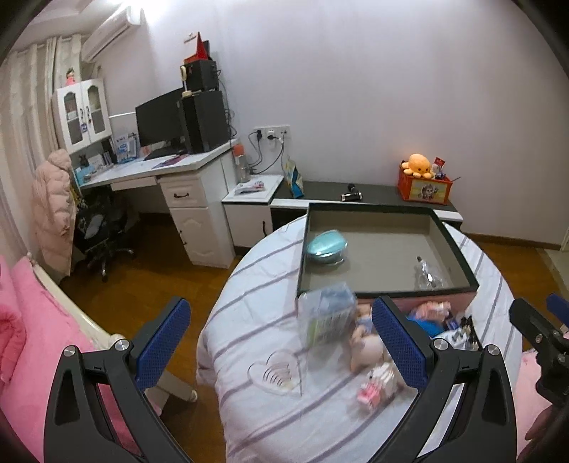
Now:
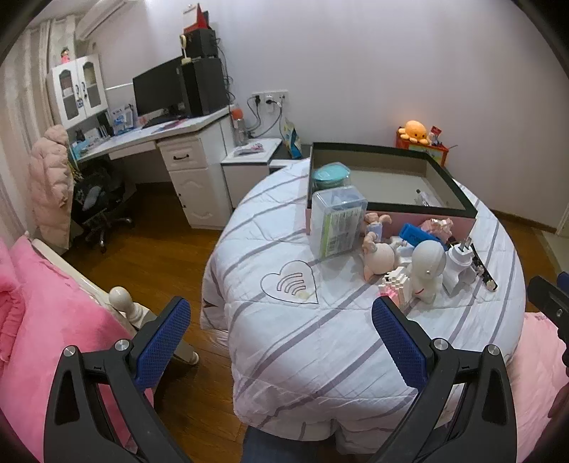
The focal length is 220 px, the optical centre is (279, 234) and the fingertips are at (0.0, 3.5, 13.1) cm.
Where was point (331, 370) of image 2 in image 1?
[308, 454]
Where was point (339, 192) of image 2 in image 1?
[328, 292]
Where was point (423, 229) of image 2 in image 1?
[418, 315]
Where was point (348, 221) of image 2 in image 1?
[336, 320]
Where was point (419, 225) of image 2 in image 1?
[415, 309]
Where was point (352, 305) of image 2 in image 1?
[335, 396]
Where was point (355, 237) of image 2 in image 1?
[345, 326]
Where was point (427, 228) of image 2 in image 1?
[422, 313]
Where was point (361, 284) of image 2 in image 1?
[346, 375]
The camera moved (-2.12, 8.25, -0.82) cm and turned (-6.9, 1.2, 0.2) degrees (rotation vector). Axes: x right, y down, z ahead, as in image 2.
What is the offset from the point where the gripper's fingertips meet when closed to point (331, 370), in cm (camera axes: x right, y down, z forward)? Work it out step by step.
Match in image 1: (308, 454)
Lens distortion: too large to triangulate
Depth by eye ≈ 17.6 cm
Right of the camera ≈ 4.9 cm
Down from the camera ≈ 13.0 cm
Offset = (right, down, depth) - fingertips = (4.9, 13.0, 17.6) - (0.0, 3.5, 13.1) = (4.9, 9.5, 4.5) cm
Between the fingers? no
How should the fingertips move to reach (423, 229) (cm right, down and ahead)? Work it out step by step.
Match in image 1: (418, 315)
Lens distortion: too large to triangulate
Depth by eye ≈ 25.8 cm
Right of the camera ≈ 19.9 cm
Down from the camera ≈ -0.7 cm
Offset = (right, down, depth) - fingertips = (19.9, -0.7, 25.8) - (0.0, 3.5, 13.1) = (19.9, -4.2, 12.7) cm
Between the fingers? no
